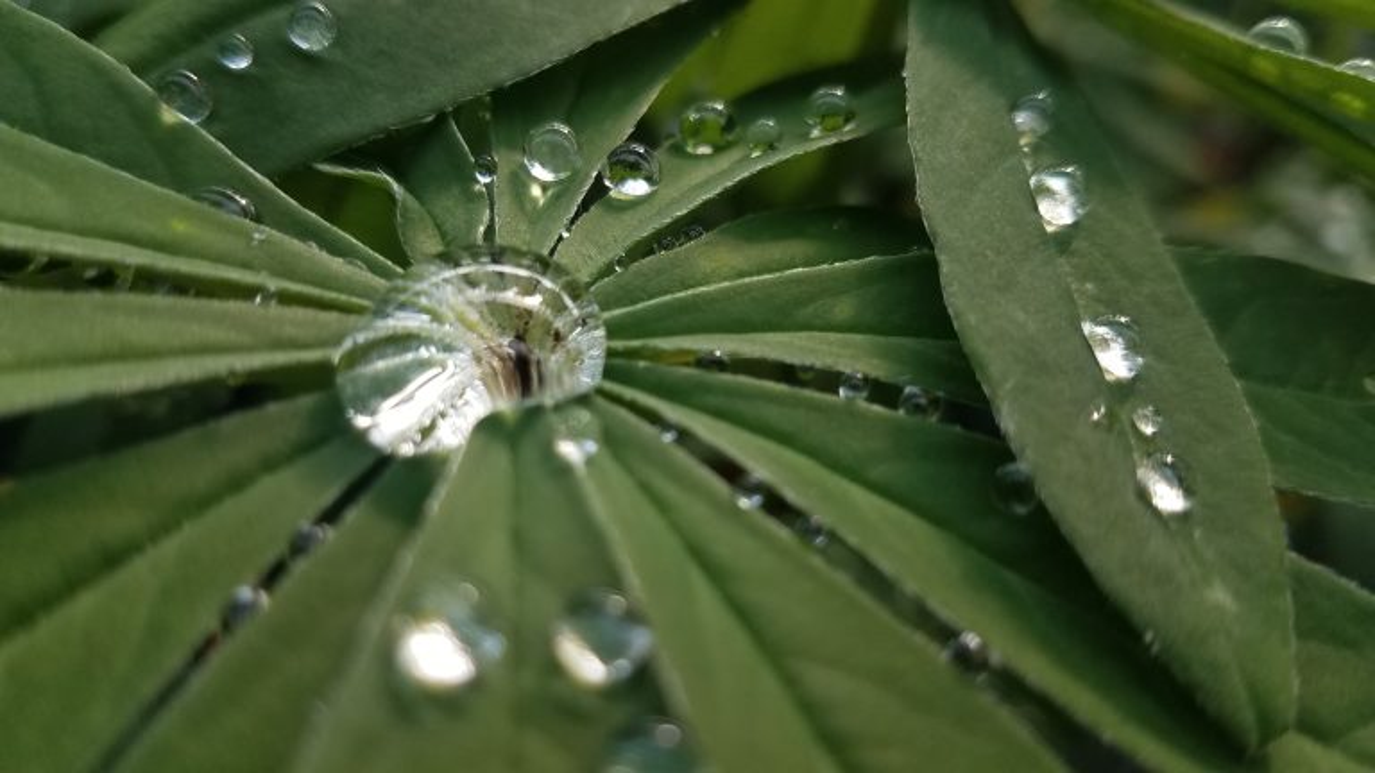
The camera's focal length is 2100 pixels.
Prompt: Depth reading at the green leaf at column 817, row 322?
Response: 2.3 inches

